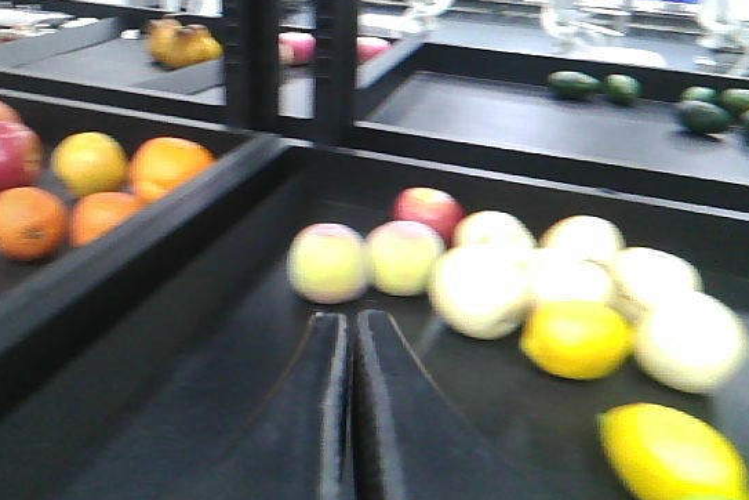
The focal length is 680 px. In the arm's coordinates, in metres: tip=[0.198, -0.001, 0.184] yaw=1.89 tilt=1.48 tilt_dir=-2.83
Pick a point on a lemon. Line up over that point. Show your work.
Lemon: pixel (664, 453)
Where the gripper would land: below the picture
Gap right in the picture ≈ 0.227 m
Gap up in the picture ≈ 0.220 m
Picture right, in the arm's axes = (cos(yaw), sin(yaw)) = (cos(1.89), sin(1.89)) = (-0.314, 0.949)
Picture up, in the arm's axes = (-sin(yaw), cos(yaw)) = (-0.949, -0.314)
Move = gap right × picture right + gap up × picture up = 0.227 × (-0.314, 0.949) + 0.220 × (-0.949, -0.314) = (-0.280, 0.146) m
Target = tip + move = (0.198, -0.001) + (-0.280, 0.146) = (-0.082, 0.145) m
Distance to move = √((-0.280)² + 0.146²) = 0.316 m
Lined up already (within 0.02 m)? 0.316 ≥ 0.02, so no
